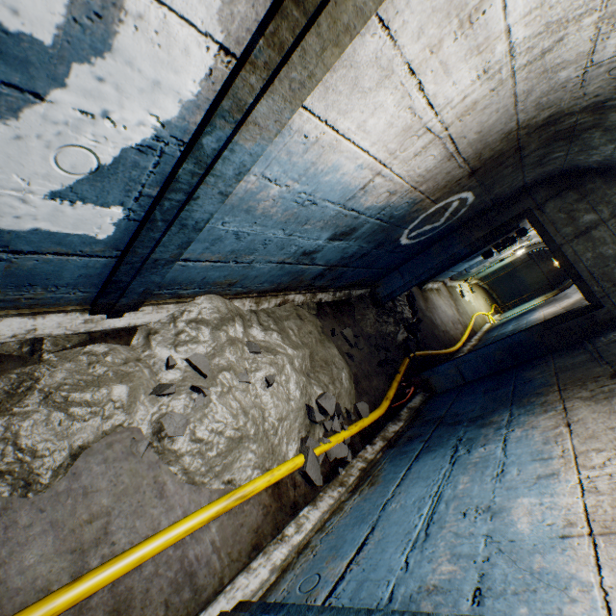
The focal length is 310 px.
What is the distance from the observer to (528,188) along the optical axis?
3352 mm

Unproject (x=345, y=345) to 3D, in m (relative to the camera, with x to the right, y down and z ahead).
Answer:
(0.43, 0.43, 3.56)

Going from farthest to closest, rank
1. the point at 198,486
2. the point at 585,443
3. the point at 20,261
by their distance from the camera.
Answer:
the point at 198,486, the point at 585,443, the point at 20,261

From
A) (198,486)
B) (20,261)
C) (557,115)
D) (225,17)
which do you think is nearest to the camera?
(225,17)

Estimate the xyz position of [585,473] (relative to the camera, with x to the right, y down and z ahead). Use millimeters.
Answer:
(1144, 680, 1269)

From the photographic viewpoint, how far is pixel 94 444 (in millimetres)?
1518

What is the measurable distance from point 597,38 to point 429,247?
2.66 metres

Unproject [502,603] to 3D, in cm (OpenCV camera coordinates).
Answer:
(57, 87, 91)

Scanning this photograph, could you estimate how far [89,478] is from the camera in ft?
4.72

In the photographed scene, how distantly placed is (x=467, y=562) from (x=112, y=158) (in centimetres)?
184

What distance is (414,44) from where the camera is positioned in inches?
43.1

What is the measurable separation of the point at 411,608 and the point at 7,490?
160cm

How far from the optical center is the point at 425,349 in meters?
5.27

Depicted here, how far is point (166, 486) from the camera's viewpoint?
1.64 metres

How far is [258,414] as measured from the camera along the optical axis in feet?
7.10

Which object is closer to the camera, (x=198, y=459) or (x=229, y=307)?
(x=198, y=459)

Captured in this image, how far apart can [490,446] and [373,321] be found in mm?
2480

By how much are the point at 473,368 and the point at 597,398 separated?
2033mm

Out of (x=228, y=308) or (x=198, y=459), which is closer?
(x=198, y=459)

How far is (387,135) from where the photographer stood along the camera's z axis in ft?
4.89

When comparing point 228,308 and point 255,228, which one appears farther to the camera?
point 228,308

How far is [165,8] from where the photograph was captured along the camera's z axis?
0.71 meters

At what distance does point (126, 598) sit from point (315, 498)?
121cm
